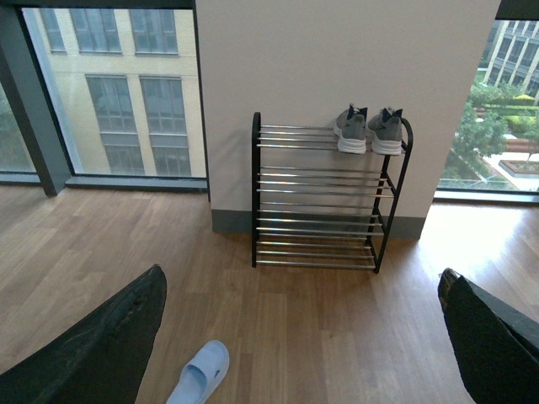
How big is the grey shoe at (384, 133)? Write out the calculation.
Actual span ≈ 12.6 cm
Edge pixels: (384, 108), (384, 154)
Span in pixels = 154 - 108 = 46 px
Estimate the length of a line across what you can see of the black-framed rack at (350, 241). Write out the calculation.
Actual span ≈ 45.9 cm
Edge pixels: (252, 189), (399, 195)
Span in pixels = √((399 - 252)² + (195 - 189)²) = 147 px
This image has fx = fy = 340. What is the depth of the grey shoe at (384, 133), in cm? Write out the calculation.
Distance from the camera = focal length × actual span / span in pixels = 340 × 12.6 / 46 = 93.1 cm
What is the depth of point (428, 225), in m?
1.434
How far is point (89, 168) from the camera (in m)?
1.773
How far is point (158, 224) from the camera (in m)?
1.457
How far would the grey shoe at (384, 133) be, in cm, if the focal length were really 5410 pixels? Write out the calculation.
Distance from the camera = focal length × actual span / span in pixels = 5410 × 12.6 / 46 = 1481.9 cm
